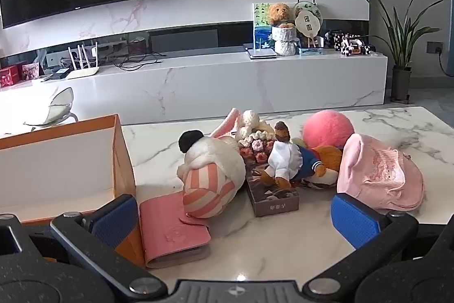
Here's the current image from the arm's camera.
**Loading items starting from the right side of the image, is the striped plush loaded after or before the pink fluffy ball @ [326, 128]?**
after

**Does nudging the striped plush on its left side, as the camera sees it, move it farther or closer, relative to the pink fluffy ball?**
closer

